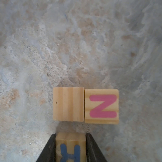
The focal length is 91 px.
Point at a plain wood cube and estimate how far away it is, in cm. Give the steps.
Pixel: (68, 104)
Endpoints: (53, 104), (84, 104)
Size in pixels = 84 - 53 = 31 px
Real size ≈ 2.9 cm
Depth = focal length × real size / size in pixels = 91 × 2.9 / 31 = 8.5 cm
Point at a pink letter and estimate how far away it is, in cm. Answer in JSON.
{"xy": [101, 106], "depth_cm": 8.2}
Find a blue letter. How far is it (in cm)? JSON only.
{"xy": [70, 148], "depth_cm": 7.7}
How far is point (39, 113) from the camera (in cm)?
10.3
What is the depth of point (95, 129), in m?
0.10
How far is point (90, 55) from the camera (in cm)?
9.7
